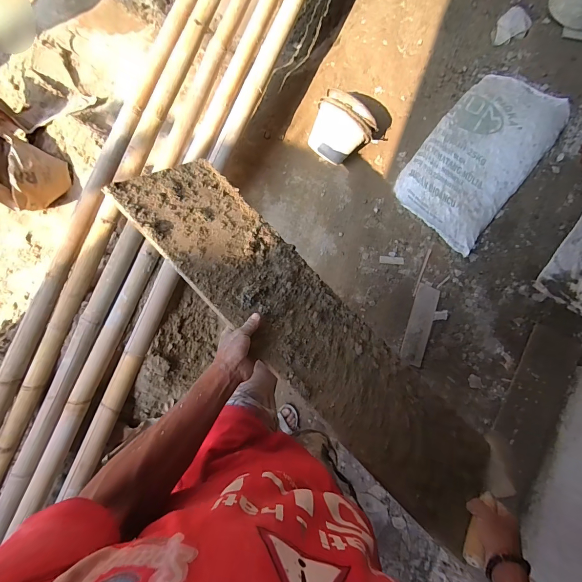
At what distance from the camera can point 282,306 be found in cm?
60.9

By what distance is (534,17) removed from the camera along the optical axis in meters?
1.72

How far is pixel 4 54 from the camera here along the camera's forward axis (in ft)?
5.52

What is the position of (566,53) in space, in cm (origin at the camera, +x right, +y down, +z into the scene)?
(147.6, -127.2, 169.0)

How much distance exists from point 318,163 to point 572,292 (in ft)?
4.11

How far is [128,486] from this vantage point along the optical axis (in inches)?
13.87

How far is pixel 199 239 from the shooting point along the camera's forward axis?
609mm

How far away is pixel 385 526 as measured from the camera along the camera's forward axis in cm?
129.8

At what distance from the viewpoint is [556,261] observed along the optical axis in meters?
1.36

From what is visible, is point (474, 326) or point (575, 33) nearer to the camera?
point (474, 326)

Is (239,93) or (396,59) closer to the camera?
(239,93)

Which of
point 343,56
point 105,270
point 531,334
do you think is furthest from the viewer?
point 343,56

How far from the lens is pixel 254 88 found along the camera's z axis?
1.23m

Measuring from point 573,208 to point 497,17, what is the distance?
1.16 metres

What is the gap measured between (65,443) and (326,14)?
241.6 cm

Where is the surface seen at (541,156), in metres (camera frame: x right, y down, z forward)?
(1.068, -0.572, 1.347)

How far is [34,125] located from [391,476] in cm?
189.8

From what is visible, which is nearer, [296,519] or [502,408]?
[296,519]

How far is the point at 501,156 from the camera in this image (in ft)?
4.33

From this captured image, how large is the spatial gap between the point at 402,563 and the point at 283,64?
244.9cm

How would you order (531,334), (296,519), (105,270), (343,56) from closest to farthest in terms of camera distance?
(296,519)
(105,270)
(531,334)
(343,56)

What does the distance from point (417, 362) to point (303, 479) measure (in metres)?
1.08

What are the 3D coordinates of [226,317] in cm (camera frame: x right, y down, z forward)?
(-11.3, 4.7, 55.2)
